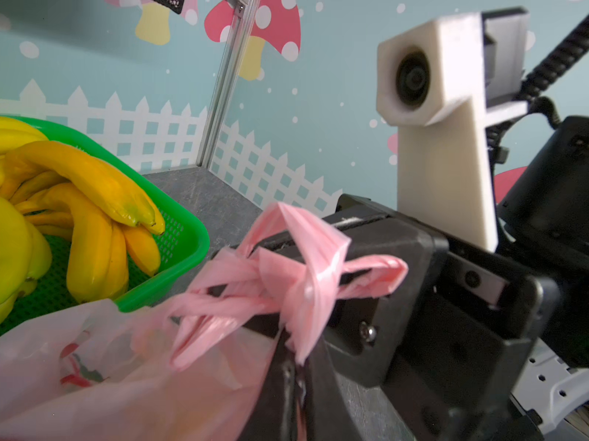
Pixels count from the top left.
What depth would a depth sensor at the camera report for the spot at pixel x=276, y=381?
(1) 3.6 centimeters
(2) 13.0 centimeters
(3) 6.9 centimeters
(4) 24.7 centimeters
3
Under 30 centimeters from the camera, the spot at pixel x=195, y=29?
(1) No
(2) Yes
1
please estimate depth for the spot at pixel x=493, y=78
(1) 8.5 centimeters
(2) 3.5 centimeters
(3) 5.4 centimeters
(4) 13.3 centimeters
1
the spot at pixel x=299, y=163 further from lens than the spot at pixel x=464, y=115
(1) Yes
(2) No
1
